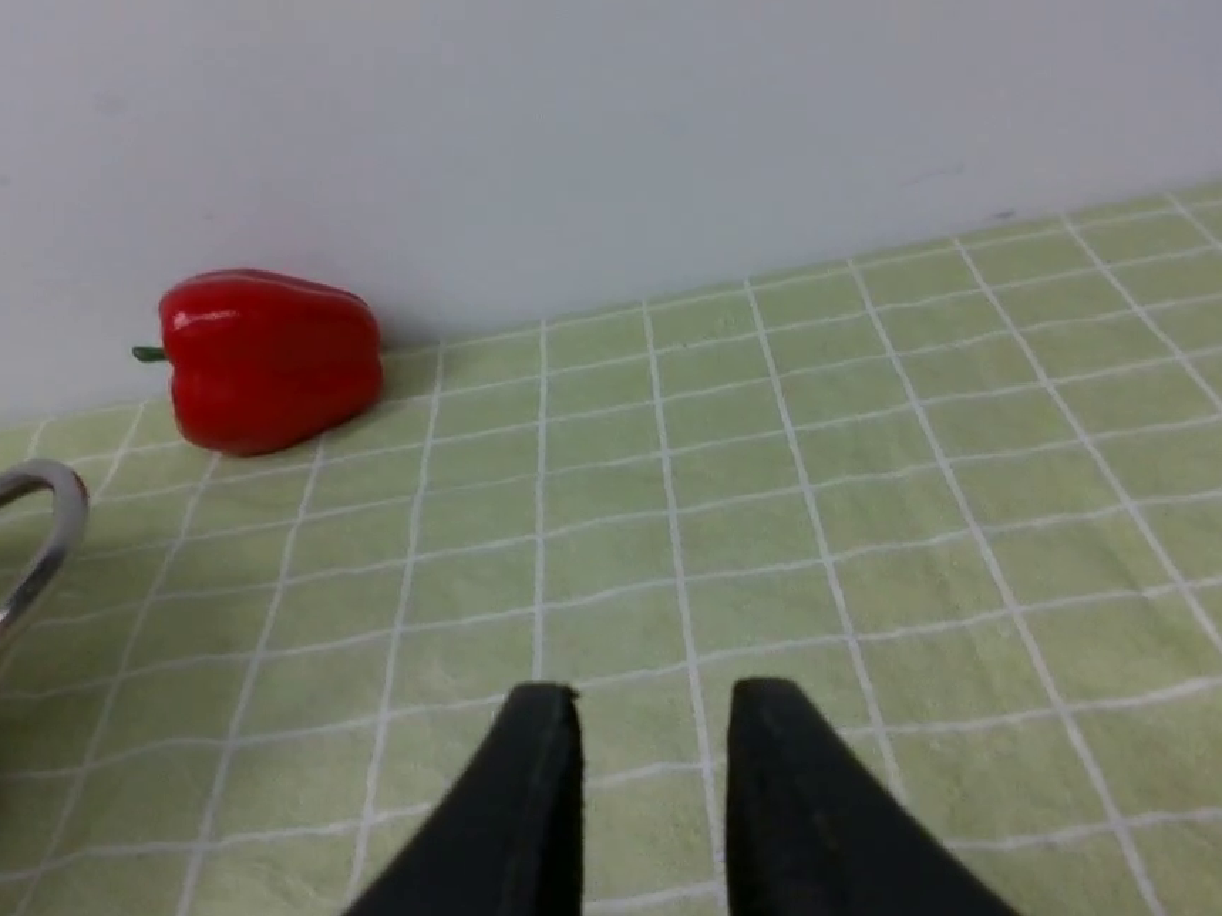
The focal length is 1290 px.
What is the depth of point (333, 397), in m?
0.547
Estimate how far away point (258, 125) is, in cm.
55.2
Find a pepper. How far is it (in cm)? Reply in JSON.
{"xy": [272, 337], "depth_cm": 52.4}
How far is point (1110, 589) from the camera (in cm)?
38.0
